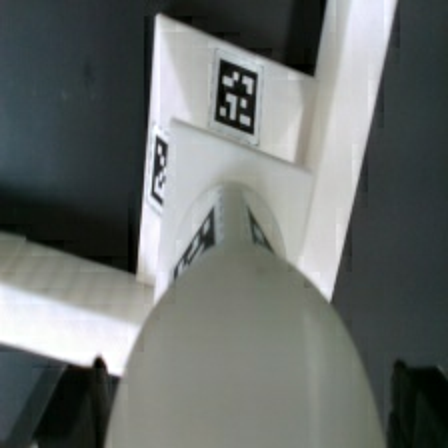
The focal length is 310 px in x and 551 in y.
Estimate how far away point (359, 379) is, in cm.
6.7
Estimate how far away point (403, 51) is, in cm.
17.5
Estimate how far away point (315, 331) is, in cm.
6.6
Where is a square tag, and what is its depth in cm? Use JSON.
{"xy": [237, 85], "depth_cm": 15.6}
